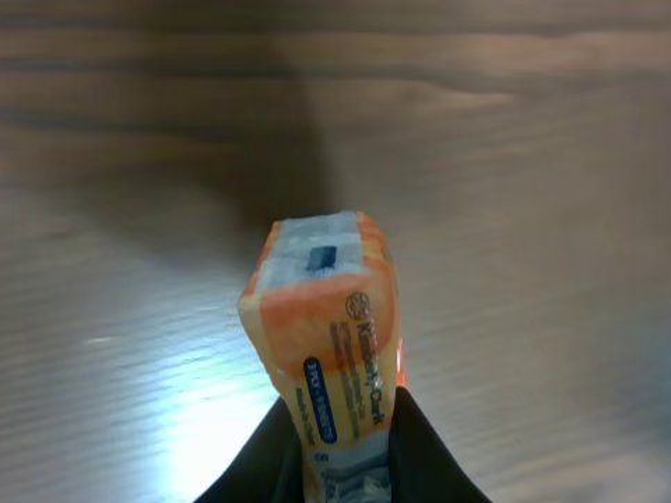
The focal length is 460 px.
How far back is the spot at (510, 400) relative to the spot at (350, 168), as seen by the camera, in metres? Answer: about 0.033 m
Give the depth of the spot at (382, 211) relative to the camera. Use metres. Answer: about 0.165 m
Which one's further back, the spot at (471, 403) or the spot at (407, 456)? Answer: the spot at (471, 403)
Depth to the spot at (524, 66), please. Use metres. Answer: about 0.169 m
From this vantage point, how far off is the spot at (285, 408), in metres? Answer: about 0.079 m
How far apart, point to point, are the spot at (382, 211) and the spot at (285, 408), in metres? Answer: about 0.098 m
